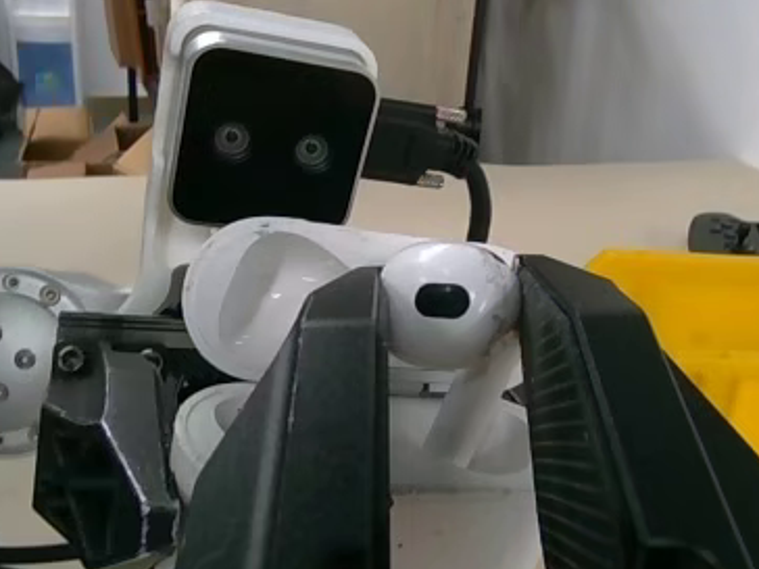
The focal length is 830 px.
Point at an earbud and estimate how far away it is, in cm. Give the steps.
Position in the image: (453, 297)
Edges: (450, 244), (450, 369)
Size in pixels = 369 − 244 = 125 px
Physical size ≈ 1.5 cm
Depth = focal length × physical size ÷ size in pixels = 830 × 1.5 ÷ 125 = 10.0 cm
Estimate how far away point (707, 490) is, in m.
0.063
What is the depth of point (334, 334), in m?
0.076
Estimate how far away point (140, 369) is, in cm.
14.4
